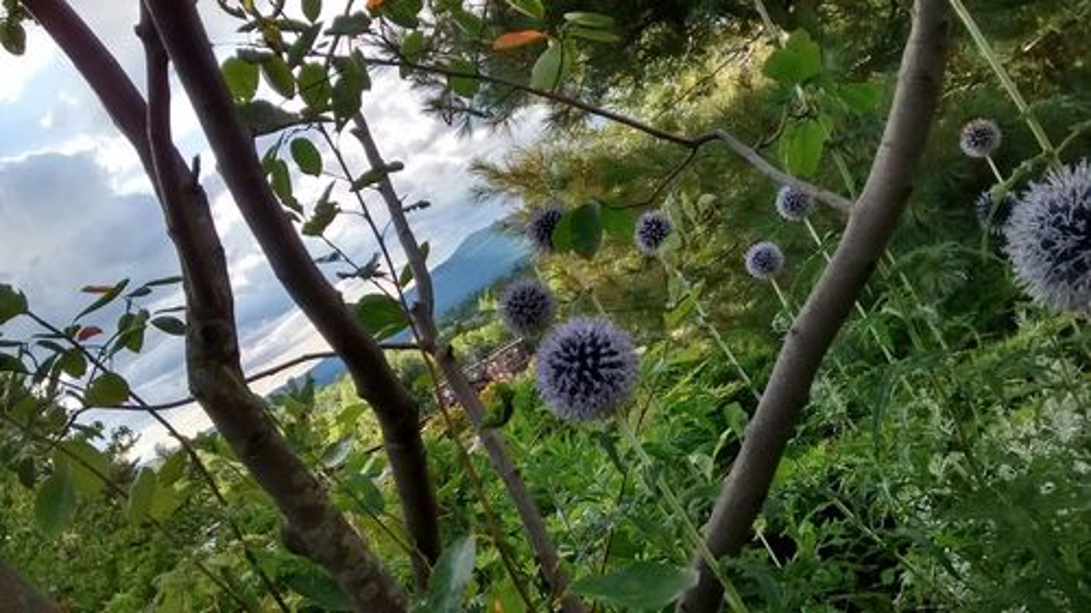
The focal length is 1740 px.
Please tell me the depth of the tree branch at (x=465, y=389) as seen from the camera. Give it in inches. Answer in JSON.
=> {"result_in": 39}
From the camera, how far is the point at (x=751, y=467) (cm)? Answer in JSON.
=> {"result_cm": 83}
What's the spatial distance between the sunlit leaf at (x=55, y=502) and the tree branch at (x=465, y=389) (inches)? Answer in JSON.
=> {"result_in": 9}
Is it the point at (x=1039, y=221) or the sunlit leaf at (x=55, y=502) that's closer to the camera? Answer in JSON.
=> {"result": "sunlit leaf at (x=55, y=502)"}
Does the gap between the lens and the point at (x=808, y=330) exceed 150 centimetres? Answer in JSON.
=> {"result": false}
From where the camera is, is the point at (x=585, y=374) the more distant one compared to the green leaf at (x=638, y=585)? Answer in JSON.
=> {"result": true}
